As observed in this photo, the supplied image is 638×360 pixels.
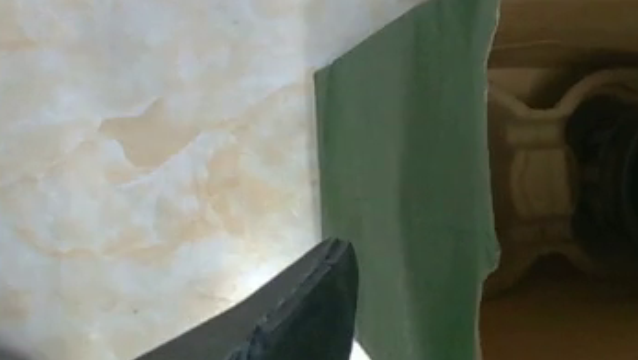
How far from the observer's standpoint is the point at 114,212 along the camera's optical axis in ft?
1.292

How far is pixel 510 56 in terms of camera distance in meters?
0.381

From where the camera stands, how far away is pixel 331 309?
0.128m

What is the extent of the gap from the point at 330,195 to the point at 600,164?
0.404 feet

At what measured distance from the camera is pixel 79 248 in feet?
1.292

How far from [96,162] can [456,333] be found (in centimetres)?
25.8

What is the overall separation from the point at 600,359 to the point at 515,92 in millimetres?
159

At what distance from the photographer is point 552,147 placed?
14.61 inches

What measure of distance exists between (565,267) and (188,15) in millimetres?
217

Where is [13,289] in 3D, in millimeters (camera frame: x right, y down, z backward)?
(-131, 48, -392)

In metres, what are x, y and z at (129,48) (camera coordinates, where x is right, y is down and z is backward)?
(-0.083, -0.060, -0.388)

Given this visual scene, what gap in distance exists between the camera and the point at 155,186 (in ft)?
1.295

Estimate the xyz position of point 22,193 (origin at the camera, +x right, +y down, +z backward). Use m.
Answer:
(-0.127, 0.005, -0.388)

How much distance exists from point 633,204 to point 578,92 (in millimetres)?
88

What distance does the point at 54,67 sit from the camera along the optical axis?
1.262ft

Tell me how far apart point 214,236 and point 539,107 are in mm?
169

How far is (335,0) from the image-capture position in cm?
39.7

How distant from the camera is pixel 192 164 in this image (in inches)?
15.58
